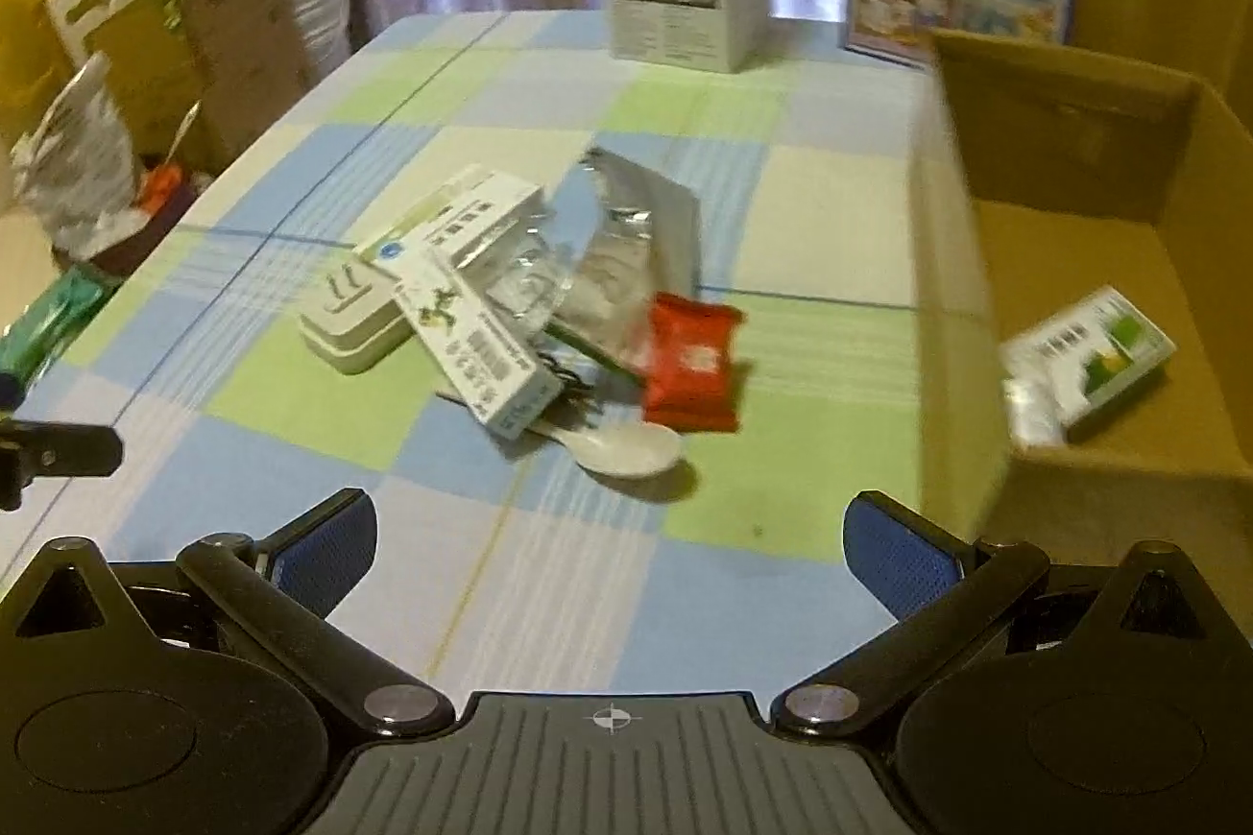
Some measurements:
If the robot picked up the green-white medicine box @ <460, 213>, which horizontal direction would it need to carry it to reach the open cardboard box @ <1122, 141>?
right

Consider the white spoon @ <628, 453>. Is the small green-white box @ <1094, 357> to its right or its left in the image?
right

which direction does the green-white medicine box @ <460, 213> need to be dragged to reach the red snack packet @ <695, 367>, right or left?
right

